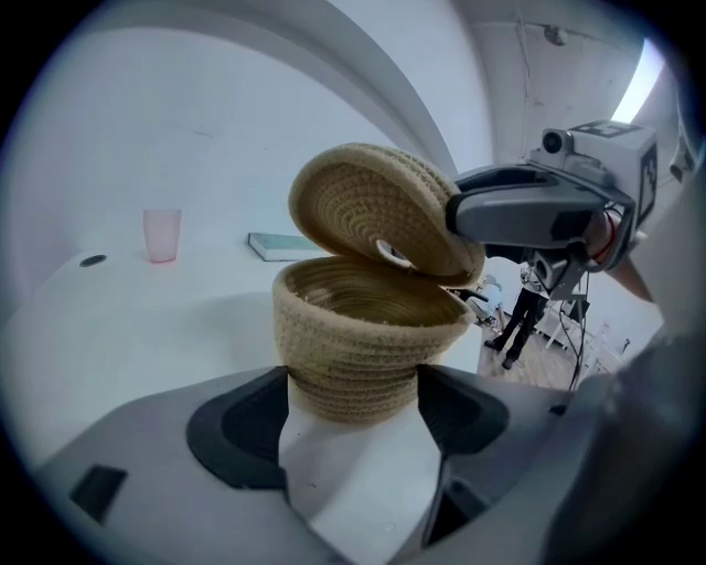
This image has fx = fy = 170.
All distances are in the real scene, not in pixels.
Pixel (x=264, y=139) lies at a distance from pixel (x=474, y=203) of about 0.56 metres.
Seen from the camera, pixel (x=366, y=337) lies at a depth of 0.08 metres.
The camera is separated from pixel (x=317, y=178) by 0.09 metres.
The camera sees pixel (x=264, y=139) at a depth of 0.34 metres.
The estimated distance from pixel (x=366, y=337) to pixel (x=216, y=296) is 0.24 metres.
